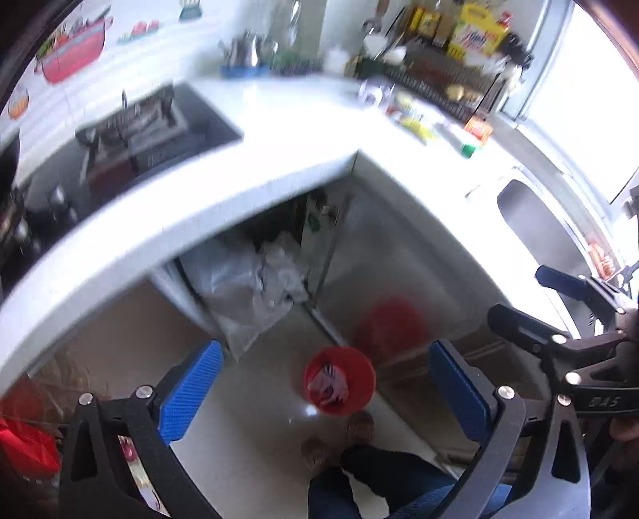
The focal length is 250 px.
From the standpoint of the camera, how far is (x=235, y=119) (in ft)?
1.095

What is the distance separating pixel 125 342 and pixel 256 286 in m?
0.465

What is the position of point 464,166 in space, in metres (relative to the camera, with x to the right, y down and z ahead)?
(0.257, -0.184, 0.366)

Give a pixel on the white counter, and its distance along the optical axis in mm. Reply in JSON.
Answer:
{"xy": [288, 132], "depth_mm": 325}

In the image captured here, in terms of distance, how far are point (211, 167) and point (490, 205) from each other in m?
0.417

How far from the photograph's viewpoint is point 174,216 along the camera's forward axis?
0.226 metres

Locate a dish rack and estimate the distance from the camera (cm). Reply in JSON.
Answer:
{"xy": [439, 76], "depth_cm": 51.9}

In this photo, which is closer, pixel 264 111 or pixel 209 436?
pixel 264 111

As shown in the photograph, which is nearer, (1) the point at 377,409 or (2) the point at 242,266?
(2) the point at 242,266

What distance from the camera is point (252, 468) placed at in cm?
66.1

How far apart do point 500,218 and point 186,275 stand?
0.688 m

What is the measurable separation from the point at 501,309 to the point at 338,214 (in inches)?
15.36

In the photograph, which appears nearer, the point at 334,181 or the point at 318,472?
the point at 334,181

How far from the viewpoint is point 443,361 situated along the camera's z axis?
89 millimetres

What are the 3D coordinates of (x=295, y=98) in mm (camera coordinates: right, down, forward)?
(-55, -335, 399)

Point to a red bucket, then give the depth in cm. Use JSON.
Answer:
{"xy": [340, 381], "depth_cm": 84.7}

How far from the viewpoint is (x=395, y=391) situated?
0.723m

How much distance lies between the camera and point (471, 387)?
6.7 centimetres

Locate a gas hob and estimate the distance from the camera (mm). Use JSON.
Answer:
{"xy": [136, 132], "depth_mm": 276}

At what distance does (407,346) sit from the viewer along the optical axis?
1.719 feet

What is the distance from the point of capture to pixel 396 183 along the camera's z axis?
0.305 meters
